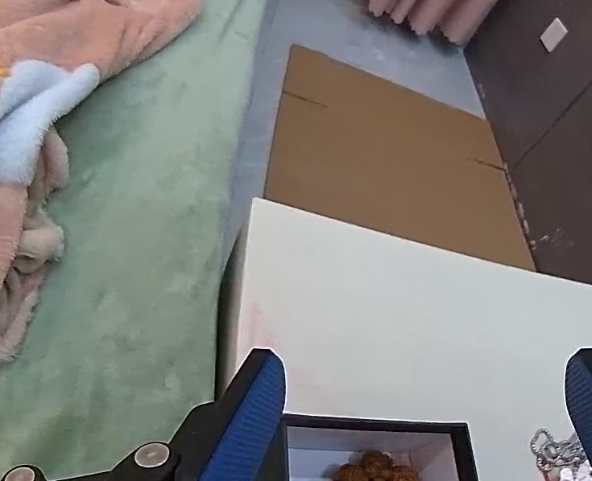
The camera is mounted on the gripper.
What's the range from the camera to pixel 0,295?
Approx. 23.7 centimeters.
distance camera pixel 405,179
Approx. 115.1 centimeters.
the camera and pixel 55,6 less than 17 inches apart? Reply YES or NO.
YES.
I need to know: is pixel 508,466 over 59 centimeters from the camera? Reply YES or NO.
NO.
